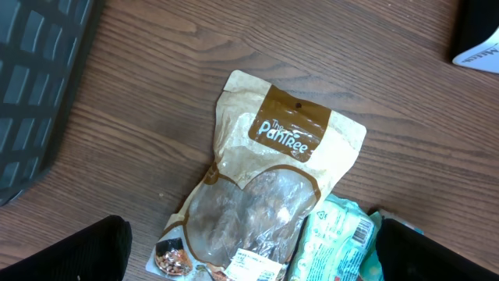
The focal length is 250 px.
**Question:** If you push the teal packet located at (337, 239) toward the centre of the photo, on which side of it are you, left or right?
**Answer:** right

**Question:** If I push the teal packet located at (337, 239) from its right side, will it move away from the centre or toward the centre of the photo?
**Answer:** toward the centre

